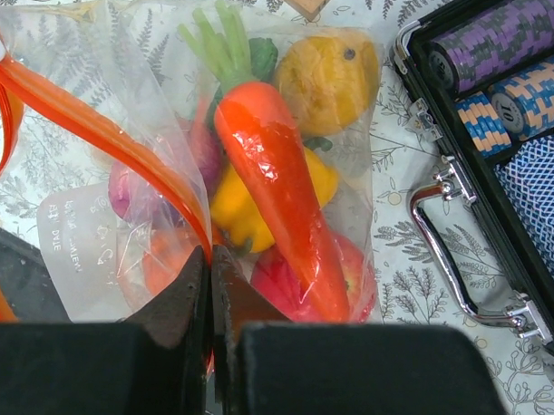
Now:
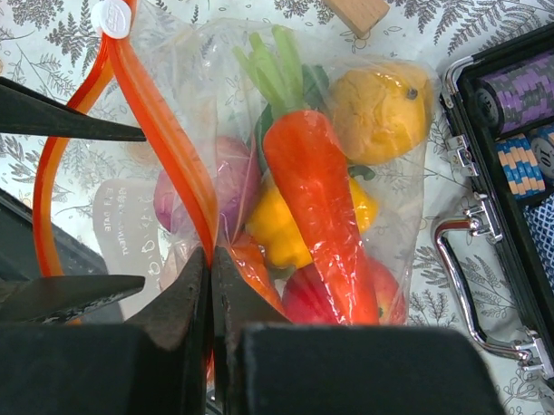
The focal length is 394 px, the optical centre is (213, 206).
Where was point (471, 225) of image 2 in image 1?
[444, 189]
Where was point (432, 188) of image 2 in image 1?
[401, 160]
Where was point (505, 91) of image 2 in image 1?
[455, 48]
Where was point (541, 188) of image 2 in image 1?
[507, 142]
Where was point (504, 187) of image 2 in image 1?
[469, 145]
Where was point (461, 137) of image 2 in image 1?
[419, 101]
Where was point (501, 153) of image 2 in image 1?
[461, 111]
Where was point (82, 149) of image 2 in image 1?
[49, 161]
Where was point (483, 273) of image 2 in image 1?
[466, 242]
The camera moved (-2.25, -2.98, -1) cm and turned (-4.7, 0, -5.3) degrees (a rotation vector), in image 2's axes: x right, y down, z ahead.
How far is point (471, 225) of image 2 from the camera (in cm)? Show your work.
Same point in image 1: (444, 189)
Lens distortion: small
Corrected for the turn = (444, 189) rotated by (4.7, 0, 5.3) degrees = (447, 178)
Parallax in y = 178 − 225 = -47 px
Pixels from centre = 178 − 206 = -28 px
Depth = (focal length × move down − pixels from centre × move ahead) / parallax = (394 × (-2.98) − (-28) × (-1)) / (-47) = (-1174.12 − 28) / (-47) = -1202.12 / (-47) = 25.6 cm
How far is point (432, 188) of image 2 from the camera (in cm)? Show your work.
Same point in image 1: (401, 160)
Lens distortion: small
Corrected for the turn = (401, 160) rotated by (4.7, 0, 5.3) degrees = (408, 145)
Parallax in y = 145 − 188 = -43 px
Pixels from centre = 145 − 206 = -61 px
Depth = (focal length × move down − pixels from centre × move ahead) / parallax = (394 × (-2.98) − (-61) × (-1)) / (-43) = (-1174.12 − 61) / (-43) = -1235.12 / (-43) = 28.7 cm
